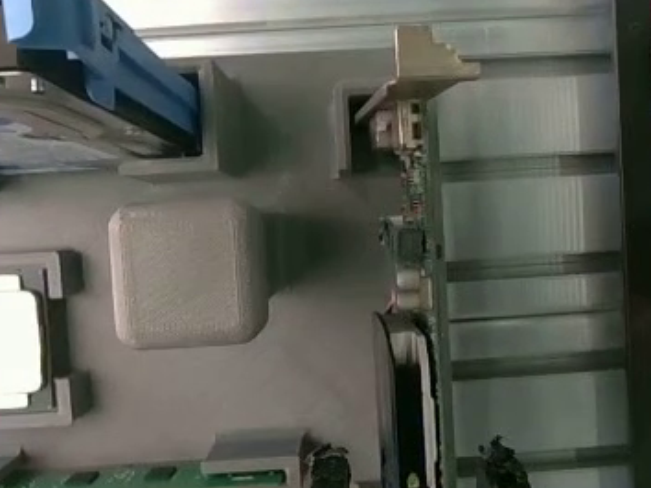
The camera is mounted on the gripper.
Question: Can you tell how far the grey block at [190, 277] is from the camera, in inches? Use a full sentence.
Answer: The range from the camera to the grey block at [190, 277] is 5.5 in.

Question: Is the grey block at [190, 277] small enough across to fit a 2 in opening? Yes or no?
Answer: yes

